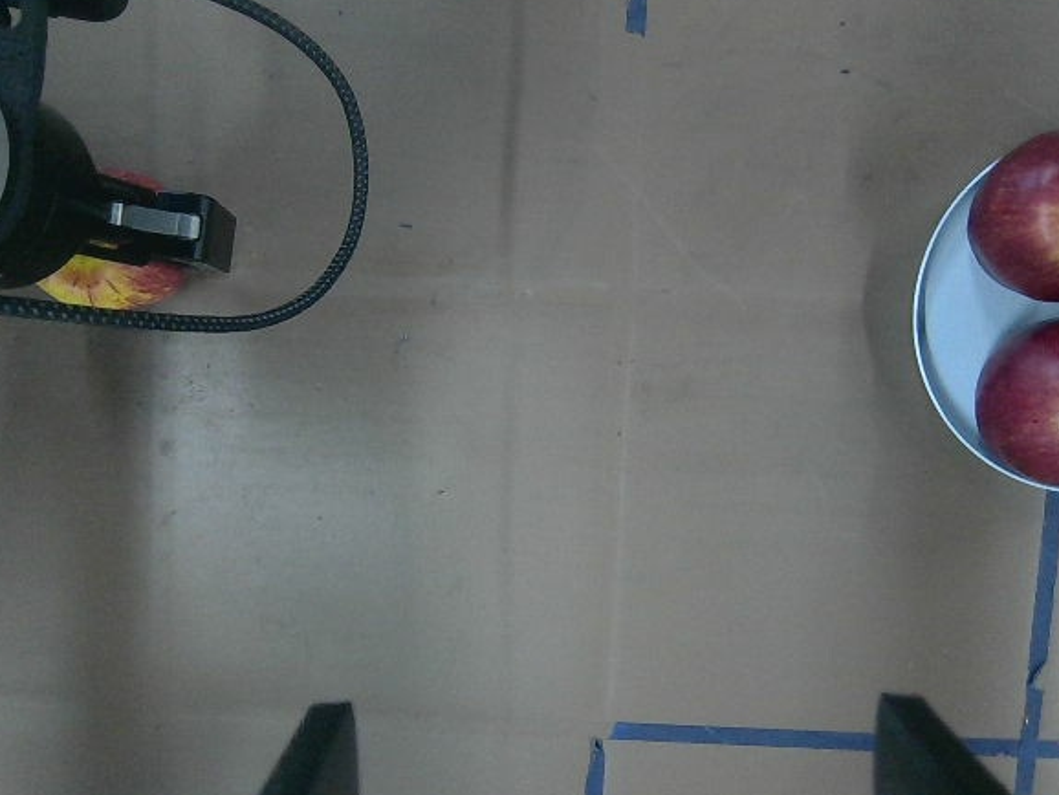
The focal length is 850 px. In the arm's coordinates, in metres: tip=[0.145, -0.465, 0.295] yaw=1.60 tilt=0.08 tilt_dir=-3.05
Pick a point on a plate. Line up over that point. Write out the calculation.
Plate: pixel (966, 312)
Going straight down, the gripper lands at: (579, 509)
Error right in the picture ≈ 0.202 m
Error up in the picture ≈ 0.099 m
Picture right, in the arm's axes = (cos(yaw), sin(yaw)) = (cos(1.60), sin(1.60)) = (-0.029, 1.000)
Picture up, in the arm's axes = (-sin(yaw), cos(yaw)) = (-1.000, -0.029)
Move = error right × picture right + error up × picture up = 0.202 × (-0.029, 1.000) + 0.099 × (-1.000, -0.029) = (-0.105, 0.199) m
New position = tip + move = (0.145, -0.465) + (-0.105, 0.199) = (0.040, -0.266) m
Length of the move = √((-0.105)² + 0.199²) = 0.225 m
Lined up before moving (within 0.02 m)? 0.225 ≥ 0.02, so no
